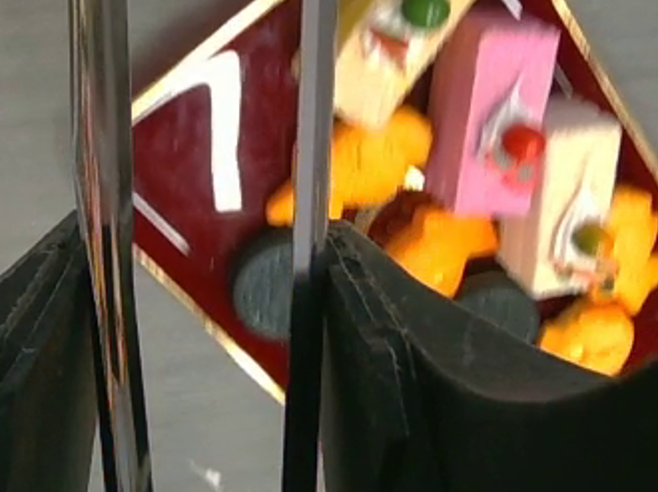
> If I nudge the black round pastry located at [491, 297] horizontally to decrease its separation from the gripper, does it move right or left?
left
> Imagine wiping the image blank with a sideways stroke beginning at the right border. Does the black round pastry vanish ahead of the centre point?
yes
